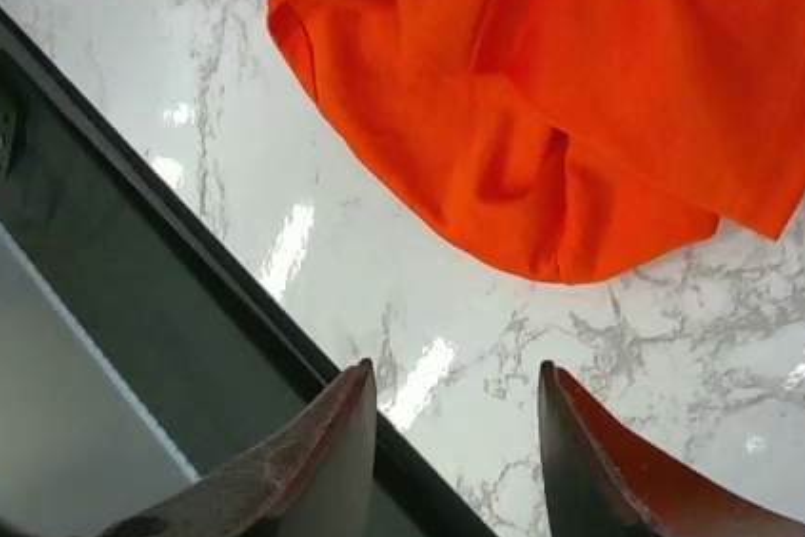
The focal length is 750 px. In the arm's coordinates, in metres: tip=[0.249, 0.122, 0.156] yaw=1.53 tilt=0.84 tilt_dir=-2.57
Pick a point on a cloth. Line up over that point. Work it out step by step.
Cloth: at (596, 40)
Spot straight below the gripper: (672, 270)
Offset right in the picture ≈ -0.019 m
Offset up in the picture ≈ 0.076 m
Picture right, in the arm's axes = (cos(yaw), sin(yaw)) = (cos(1.53), sin(1.53)) = (0.041, 0.999)
Picture up, in the arm's axes = (-sin(yaw), cos(yaw)) = (-0.999, 0.041)
Move = offset right × picture right + offset up × picture up = -0.019 × (0.041, 0.999) + 0.076 × (-0.999, 0.041) = (-0.077, -0.016) m
New position = tip + move = (0.249, 0.122) + (-0.077, -0.016) = (0.172, 0.106) m
Length of the move = √((-0.077)² + (-0.016)²) = 0.079 m
Already lined up (within 0.02 m)? 0.079 ≥ 0.02, so no
